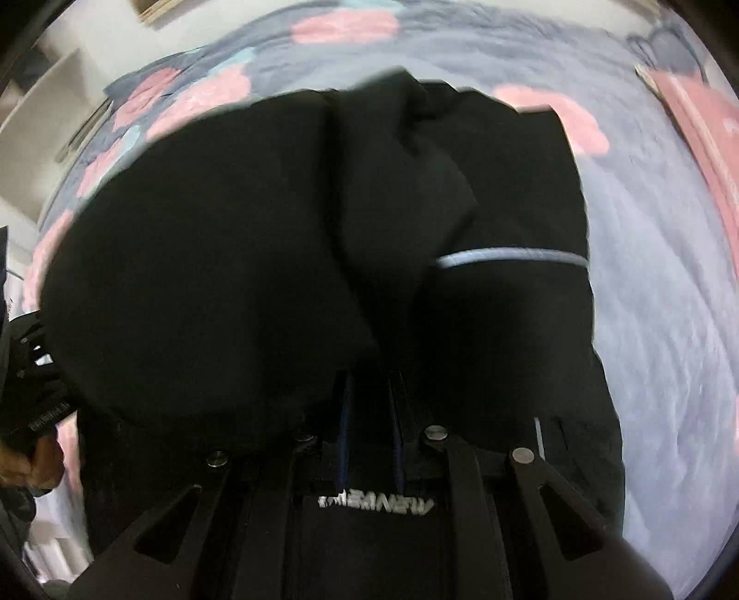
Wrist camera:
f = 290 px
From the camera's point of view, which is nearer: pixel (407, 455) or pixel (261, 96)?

The nearer one is pixel (407, 455).

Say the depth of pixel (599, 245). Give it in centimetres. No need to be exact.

Its depth is about 17cm.

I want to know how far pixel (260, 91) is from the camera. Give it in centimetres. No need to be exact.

About 33cm from the camera.

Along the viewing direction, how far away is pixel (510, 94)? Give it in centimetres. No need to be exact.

About 24cm.

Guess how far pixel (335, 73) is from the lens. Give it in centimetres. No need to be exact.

31cm from the camera.

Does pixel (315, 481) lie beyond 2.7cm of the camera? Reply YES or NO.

YES.

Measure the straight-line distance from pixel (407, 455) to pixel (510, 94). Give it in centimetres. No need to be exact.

Close to 39cm.

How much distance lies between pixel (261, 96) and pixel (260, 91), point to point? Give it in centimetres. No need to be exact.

Estimated: 2cm.

